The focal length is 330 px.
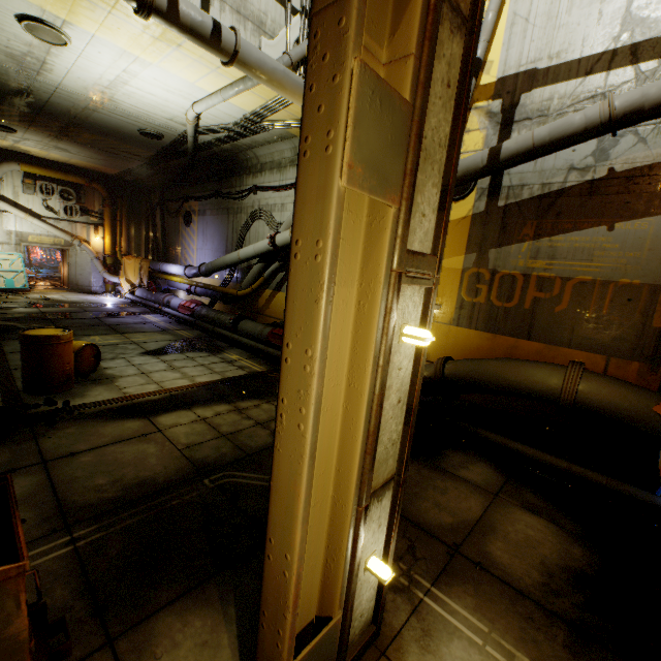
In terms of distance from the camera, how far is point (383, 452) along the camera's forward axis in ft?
7.55

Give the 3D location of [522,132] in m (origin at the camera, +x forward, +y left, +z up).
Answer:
(6.96, -4.03, 4.16)

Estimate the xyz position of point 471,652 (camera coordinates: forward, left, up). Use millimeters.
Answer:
(2740, -1169, -2667)

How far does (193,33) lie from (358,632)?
8374mm

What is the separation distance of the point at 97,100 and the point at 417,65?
12.4 meters

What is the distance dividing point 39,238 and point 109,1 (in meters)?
17.6

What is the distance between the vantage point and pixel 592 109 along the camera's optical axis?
5.26 metres

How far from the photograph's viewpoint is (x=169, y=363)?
29.7ft

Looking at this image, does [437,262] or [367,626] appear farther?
[367,626]

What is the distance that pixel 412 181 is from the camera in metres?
1.78

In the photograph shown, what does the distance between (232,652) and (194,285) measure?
14.3 meters

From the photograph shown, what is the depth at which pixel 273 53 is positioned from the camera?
23.3 ft

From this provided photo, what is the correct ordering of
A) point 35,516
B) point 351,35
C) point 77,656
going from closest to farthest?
1. point 351,35
2. point 77,656
3. point 35,516

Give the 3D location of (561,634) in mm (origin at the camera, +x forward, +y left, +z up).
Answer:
(2965, -2071, -2729)

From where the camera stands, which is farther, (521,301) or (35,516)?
(521,301)

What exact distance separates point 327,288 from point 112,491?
14.3 ft

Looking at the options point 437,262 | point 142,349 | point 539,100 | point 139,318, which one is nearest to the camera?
point 437,262

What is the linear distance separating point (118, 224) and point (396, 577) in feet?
76.3

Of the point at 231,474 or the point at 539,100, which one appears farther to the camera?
the point at 539,100

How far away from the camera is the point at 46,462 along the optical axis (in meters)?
4.48

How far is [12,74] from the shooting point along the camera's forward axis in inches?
349

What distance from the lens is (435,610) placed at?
305 centimetres

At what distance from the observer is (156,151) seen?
46.7 feet
